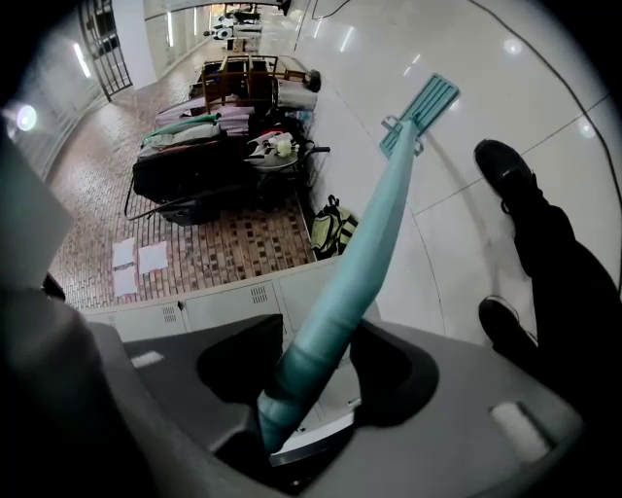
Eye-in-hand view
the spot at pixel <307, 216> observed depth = 120 cm.
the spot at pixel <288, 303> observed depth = 63 cm.
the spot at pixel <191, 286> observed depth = 83 cm.
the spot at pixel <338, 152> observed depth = 75 cm.
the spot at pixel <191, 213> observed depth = 67 cm.
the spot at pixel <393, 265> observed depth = 59 cm.
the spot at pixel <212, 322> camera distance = 52 cm.
